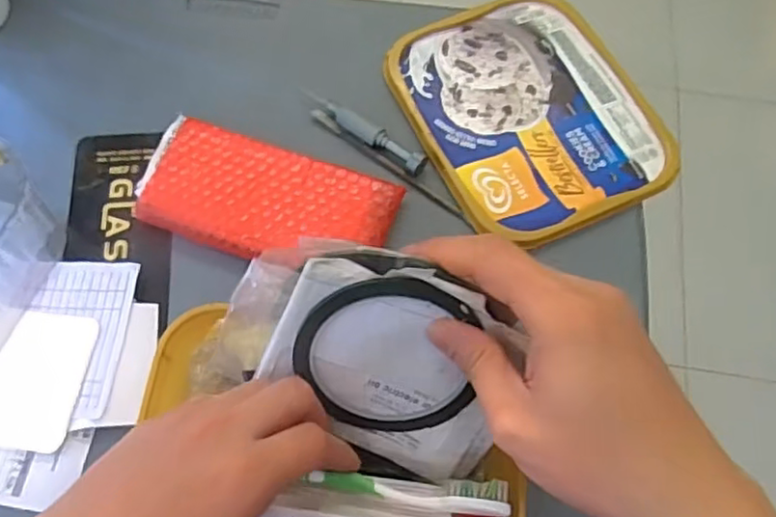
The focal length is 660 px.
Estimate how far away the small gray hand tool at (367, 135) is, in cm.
48.0
